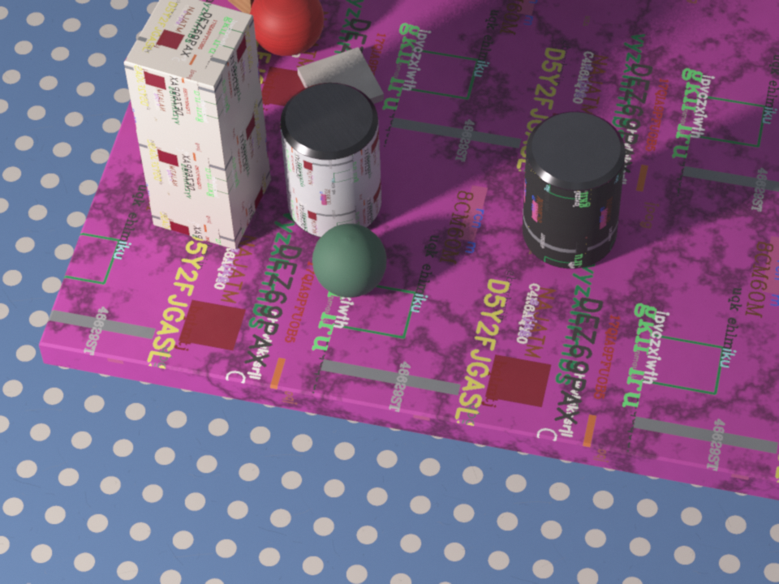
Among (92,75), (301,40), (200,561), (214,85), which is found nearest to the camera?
(214,85)

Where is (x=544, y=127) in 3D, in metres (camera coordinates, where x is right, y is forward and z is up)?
(0.116, 1.691, 0.123)

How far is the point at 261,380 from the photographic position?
1.701 m

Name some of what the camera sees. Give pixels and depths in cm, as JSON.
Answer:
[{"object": "box", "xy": [200, 118], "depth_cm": 164.0}, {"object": "can", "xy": [331, 157], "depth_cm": 168.3}]

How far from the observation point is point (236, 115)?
167.1cm

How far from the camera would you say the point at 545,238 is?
172.5 cm

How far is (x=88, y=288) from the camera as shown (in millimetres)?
1751

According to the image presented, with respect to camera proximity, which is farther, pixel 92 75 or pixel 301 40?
pixel 92 75

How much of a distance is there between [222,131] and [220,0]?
294mm

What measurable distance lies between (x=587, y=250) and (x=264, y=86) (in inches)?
12.49

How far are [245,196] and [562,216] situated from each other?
0.249m

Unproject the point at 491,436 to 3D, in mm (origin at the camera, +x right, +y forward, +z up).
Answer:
(76, 1684, -108)

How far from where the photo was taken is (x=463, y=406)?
168.4cm

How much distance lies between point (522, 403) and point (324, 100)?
0.273 meters

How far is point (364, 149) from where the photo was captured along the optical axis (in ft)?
5.553

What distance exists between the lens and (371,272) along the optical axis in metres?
1.705

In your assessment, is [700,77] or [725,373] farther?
[700,77]

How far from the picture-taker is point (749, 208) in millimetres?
1781
